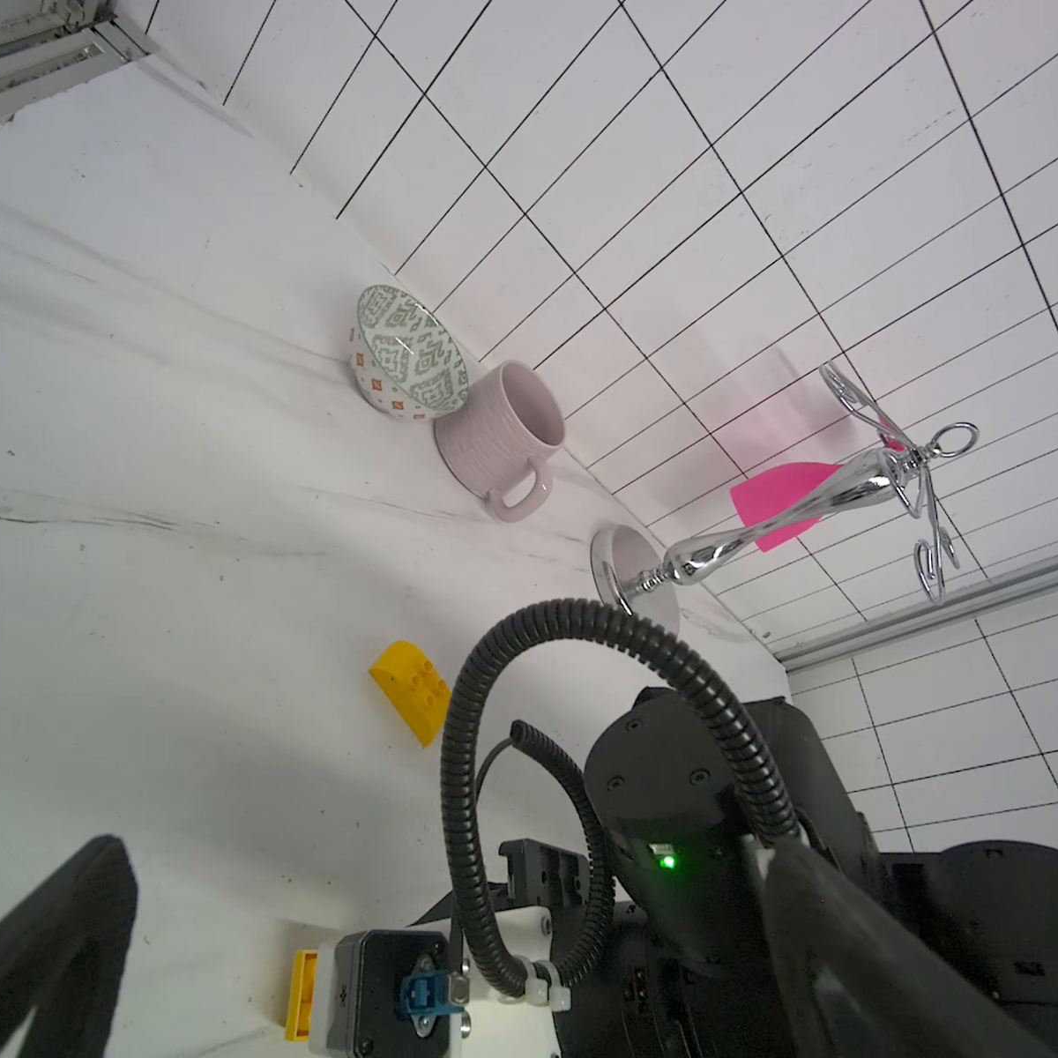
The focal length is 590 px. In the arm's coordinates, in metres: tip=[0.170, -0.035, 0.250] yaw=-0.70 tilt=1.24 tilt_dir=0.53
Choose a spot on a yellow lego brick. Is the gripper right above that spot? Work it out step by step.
Yellow lego brick: at (415, 689)
Going straight down, the gripper lands at: (29, 942)
Gap right in the picture ≈ 0.171 m
Gap up in the picture ≈ 0.138 m
Picture right, in the arm's axes = (cos(yaw), sin(yaw)) = (cos(-0.70), sin(-0.70)) = (0.765, -0.644)
Picture up, in the arm's axes = (-sin(yaw), cos(yaw)) = (0.644, 0.765)
Move = gap right × picture right + gap up × picture up = 0.171 × (0.765, -0.644) + 0.138 × (0.644, 0.765) = (0.220, -0.005) m
Goal = tip + move = (0.170, -0.035) + (0.220, -0.005) = (0.390, -0.040) m
Distance to move = √(0.220² + (-0.005)²) = 0.220 m
Lined up (within 0.02 m)? 0.220 ≥ 0.02, so no
